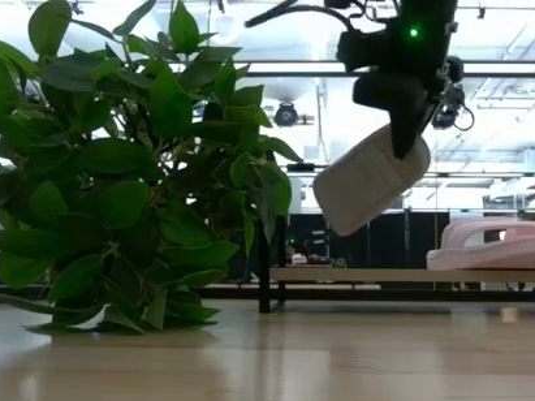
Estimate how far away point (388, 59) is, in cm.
43.1
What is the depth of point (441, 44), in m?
0.415
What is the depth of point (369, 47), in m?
0.430
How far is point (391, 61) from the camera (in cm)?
43.1
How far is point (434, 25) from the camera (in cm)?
40.1
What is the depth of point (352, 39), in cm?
42.6
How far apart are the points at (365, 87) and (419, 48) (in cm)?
7.6
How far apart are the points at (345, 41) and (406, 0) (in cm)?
6.8
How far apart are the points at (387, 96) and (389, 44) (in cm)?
7.8
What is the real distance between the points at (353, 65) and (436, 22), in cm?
9.6
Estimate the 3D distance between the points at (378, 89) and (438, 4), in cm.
9.9
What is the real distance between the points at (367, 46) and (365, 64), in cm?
2.3
